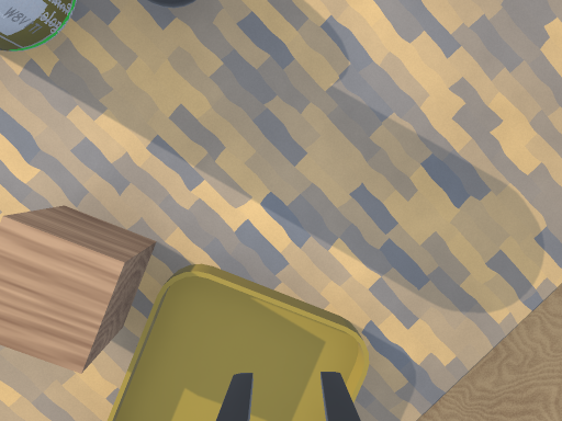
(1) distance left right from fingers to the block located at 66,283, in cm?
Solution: About 8.9 cm left.
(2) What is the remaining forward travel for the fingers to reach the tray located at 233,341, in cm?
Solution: Around 6.1 cm to go.
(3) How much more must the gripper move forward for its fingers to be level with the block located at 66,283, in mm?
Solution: 21 mm.
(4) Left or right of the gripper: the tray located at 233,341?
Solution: Left, judging by the image.
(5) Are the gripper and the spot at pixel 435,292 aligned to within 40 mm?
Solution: no
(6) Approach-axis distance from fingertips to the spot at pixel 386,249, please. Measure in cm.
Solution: Close to 7.8 cm.
